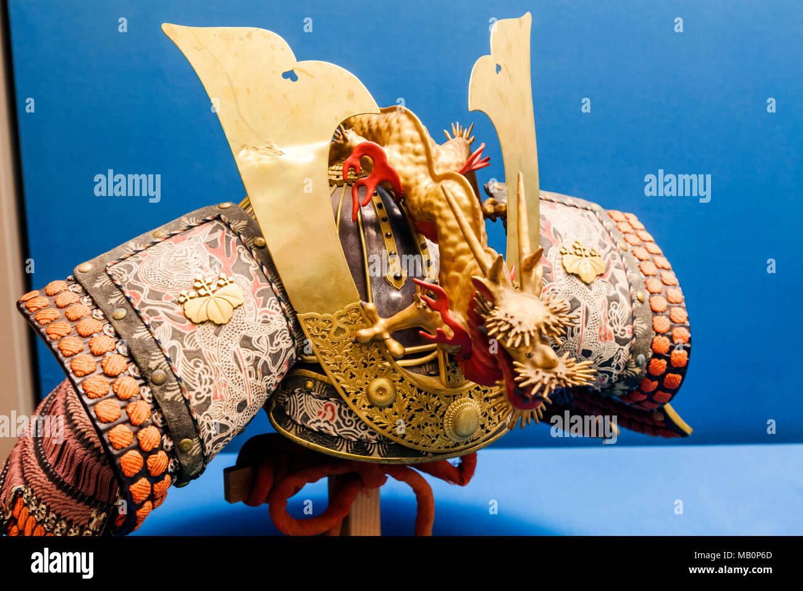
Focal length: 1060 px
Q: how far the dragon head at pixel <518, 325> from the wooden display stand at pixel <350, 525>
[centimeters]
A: 32.5 cm
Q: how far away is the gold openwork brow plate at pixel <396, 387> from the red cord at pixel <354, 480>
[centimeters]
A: 13.9 cm
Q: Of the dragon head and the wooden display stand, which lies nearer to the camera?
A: The dragon head
